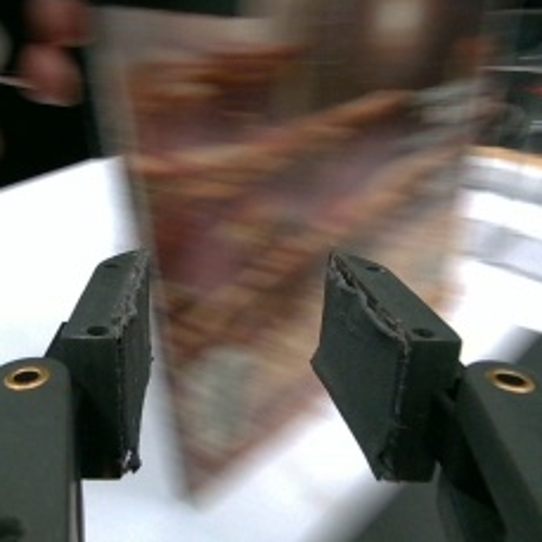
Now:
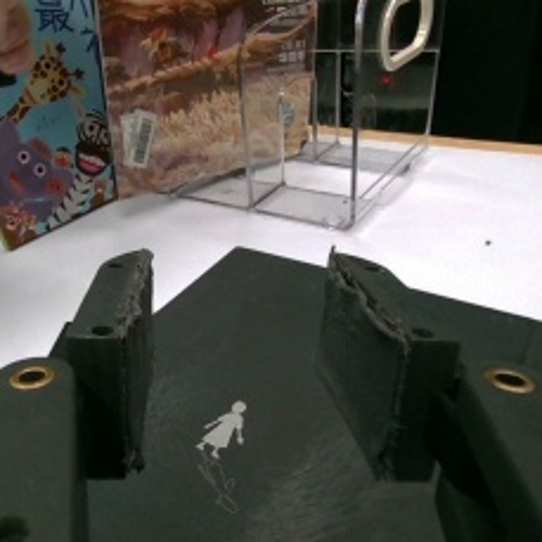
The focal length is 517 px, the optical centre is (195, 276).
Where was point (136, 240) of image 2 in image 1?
hidden
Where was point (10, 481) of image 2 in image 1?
on the gripper
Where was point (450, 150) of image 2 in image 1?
out of view
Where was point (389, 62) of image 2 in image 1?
out of view
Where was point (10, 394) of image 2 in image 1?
on the gripper
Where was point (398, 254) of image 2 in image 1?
out of view
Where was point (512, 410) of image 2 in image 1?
on the gripper
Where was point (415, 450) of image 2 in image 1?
on the gripper
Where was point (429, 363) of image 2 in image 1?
on the gripper
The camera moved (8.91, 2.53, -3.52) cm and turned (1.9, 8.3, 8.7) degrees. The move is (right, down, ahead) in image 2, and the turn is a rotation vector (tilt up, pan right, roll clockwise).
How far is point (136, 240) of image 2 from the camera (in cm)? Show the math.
Same point in image 1: hidden, so can't triangulate
Estimated depth: about 37.8 cm
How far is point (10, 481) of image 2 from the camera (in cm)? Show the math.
Same point in image 1: it moves with the camera, so can't triangulate
Estimated depth: about 5.2 cm
